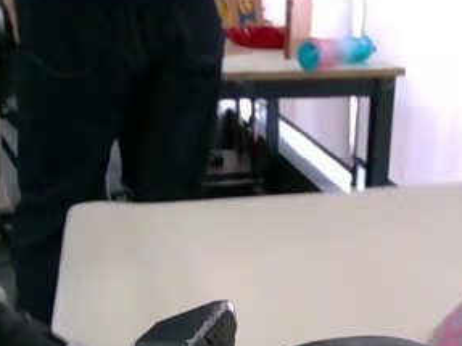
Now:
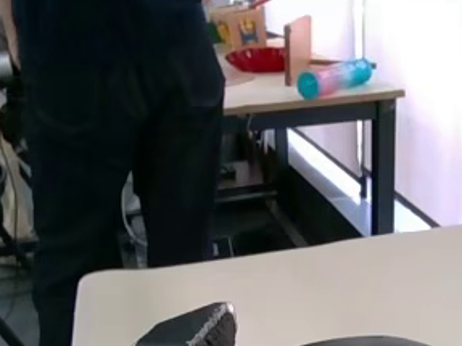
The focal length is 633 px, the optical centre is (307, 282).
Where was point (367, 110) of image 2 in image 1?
[366, 87]
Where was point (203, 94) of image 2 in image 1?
[204, 49]
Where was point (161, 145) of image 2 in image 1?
[157, 100]
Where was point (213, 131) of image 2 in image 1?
[210, 93]
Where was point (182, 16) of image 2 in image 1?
out of view
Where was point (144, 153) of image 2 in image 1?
[138, 107]
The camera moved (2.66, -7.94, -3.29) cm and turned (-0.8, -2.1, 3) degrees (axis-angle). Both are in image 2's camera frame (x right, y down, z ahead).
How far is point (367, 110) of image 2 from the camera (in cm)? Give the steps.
Match in image 1: (366, 87)
Lens distortion: small
Corrected for the turn = (366, 87) rotated by (0.8, 2.1, -3) degrees = (379, 73)
Disparity in y = 73 - 110 = -37 px
Pixels from centre = 73 - 282 = -209 px
Depth = (focal length * move down - pixels from centre * move ahead) / disparity = (633 * (-7.94) - (-209) * (-3.29)) / (-37) = (-5026.02 - 687.61) / (-37) = -5713.63 / (-37) = 154.4 cm
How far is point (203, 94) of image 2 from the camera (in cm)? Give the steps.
Match in image 1: (204, 49)
Lens distortion: small
Corrected for the turn = (204, 49) rotated by (0.8, 2.1, -3) degrees = (215, 45)
Disparity in y = 45 - 94 = -49 px
Pixels from centre = 45 - 282 = -237 px
Depth = (focal length * move down - pixels from centre * move ahead) / disparity = (633 * (-7.94) - (-237) * (-3.29)) / (-49) = (-5026.02 - 779.73) / (-49) = -5805.75 / (-49) = 118.5 cm
